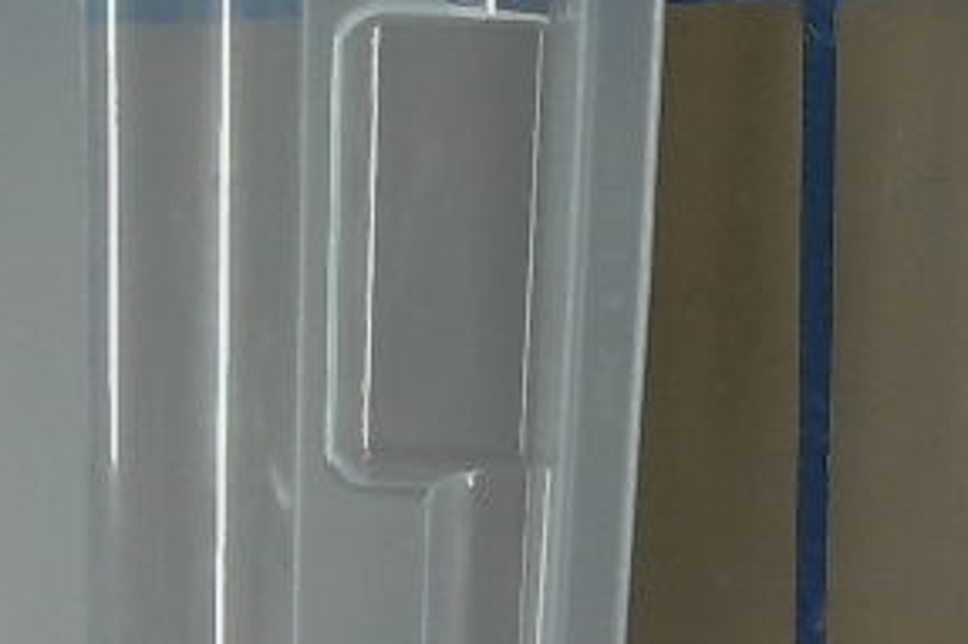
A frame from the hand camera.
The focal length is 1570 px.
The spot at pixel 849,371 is zero centimetres above the work surface.
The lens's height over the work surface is forty-five centimetres.
